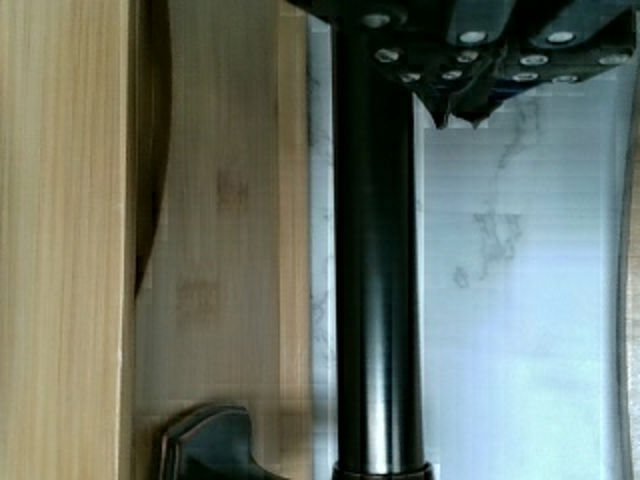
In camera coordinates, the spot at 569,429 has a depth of 20 cm.
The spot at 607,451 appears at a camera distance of 20 cm.
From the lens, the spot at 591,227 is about 21 cm away.
